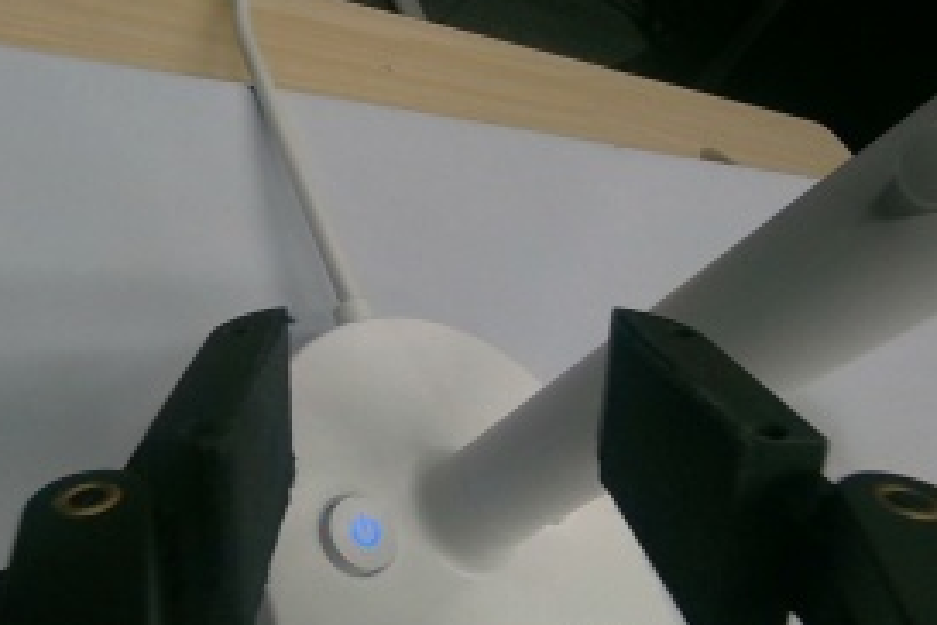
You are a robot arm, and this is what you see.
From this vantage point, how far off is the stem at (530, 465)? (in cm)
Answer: About 13.3 cm
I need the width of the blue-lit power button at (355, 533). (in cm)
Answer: About 1.6 cm
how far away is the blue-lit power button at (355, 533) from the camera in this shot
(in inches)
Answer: About 5.6 in
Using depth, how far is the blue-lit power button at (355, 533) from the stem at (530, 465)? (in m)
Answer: About 0.036 m
